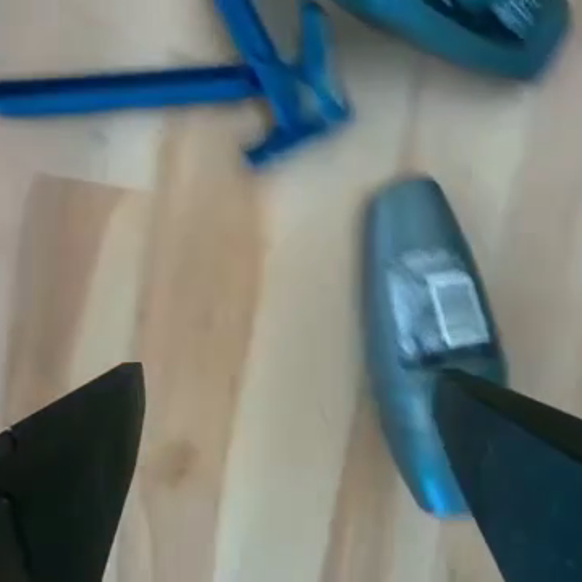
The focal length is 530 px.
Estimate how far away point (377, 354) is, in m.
0.185
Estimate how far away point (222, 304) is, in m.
0.193
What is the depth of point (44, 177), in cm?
18.0
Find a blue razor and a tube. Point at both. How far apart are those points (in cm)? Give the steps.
Blue razor: pixel (193, 88), depth ≈ 17.6 cm
Tube: pixel (425, 341), depth ≈ 17.6 cm
Offset across the image ≈ 11.6 cm
Depth offset = 17.6 − 17.6 = 0.0 cm
Straight-line distance = √(offset across the image² + depth offset²) = √(11.6² + 0.0²) = 11.6 cm
